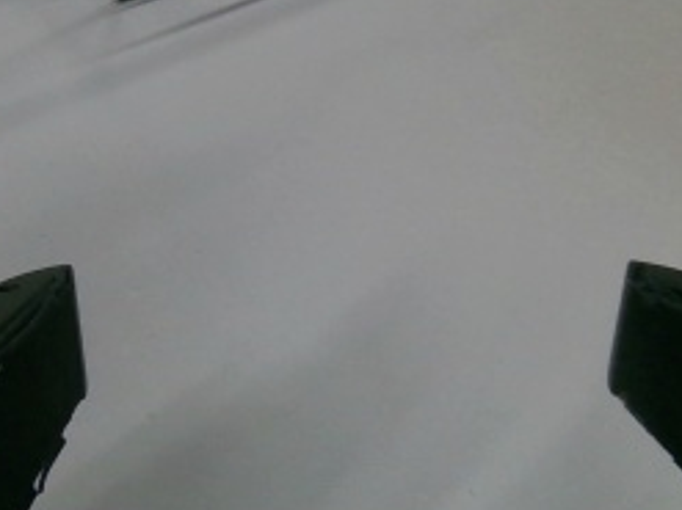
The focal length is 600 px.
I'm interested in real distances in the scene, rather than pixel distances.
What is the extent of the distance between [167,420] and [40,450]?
0.054 meters

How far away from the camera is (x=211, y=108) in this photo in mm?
191

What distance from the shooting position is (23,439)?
0.073 meters

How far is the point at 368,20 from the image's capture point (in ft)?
0.777

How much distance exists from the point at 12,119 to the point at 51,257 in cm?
5.5

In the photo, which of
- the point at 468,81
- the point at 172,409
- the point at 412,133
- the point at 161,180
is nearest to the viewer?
the point at 172,409

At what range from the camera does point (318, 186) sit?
180 mm

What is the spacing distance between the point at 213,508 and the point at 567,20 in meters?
0.242

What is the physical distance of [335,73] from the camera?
214 mm

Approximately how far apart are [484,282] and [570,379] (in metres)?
0.033

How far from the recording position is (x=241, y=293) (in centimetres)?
15.3

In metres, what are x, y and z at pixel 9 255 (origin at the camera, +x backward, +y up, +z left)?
(-0.146, 0.000, 0.085)

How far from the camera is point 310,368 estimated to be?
5.69 inches

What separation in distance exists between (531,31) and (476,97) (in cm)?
5.7

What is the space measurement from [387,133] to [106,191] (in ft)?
0.301

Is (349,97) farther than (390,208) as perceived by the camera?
Yes

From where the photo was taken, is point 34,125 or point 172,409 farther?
point 34,125

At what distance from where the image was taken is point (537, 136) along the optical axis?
0.213 metres

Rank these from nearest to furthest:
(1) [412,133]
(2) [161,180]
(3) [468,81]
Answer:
(2) [161,180]
(1) [412,133]
(3) [468,81]

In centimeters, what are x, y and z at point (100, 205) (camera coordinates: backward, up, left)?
(-16.1, 1.4, 6.7)

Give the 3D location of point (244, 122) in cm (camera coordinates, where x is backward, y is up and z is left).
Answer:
(-19.0, 4.2, 3.1)

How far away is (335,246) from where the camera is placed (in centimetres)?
16.8
